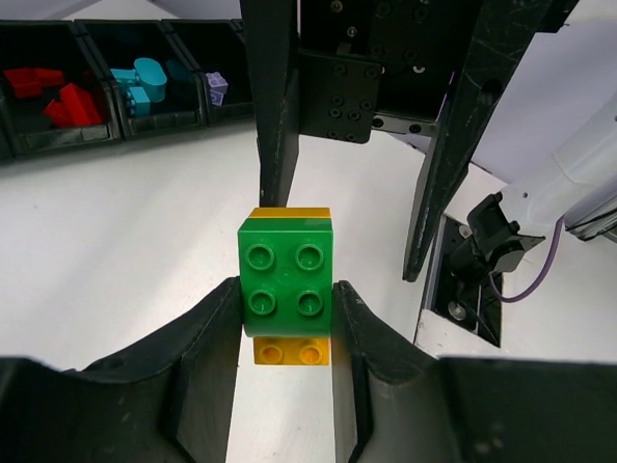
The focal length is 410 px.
In this photo, of pixel (468, 134) and the square green plastic brick at (288, 277), the more distant one is pixel (468, 134).
In this photo, of the long black plastic tray at (74, 139) and the yellow plastic brick at (292, 350), the more distant one is the long black plastic tray.
In this photo, of pixel (428, 80) and pixel (349, 227), the more distant one is pixel (349, 227).
In this photo, of pixel (21, 351) and pixel (184, 92), the more distant one is pixel (184, 92).
In this photo, of pixel (17, 262) and pixel (369, 73), the more distant one is pixel (17, 262).
The distance from the long black plastic tray at (74, 139) to the yellow plastic brick at (292, 350) is 45 centimeters.
The distance separating the square green plastic brick at (288, 277) and pixel (428, 80) is roughly 12 centimeters.
